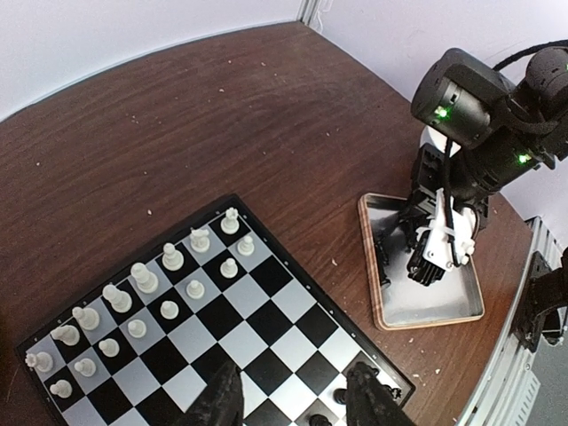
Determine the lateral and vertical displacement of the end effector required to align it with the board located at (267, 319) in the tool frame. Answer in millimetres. Left by 25 millimetres / down by 99 millimetres.
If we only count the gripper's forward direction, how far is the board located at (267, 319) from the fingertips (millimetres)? Approximately 136 millimetres.
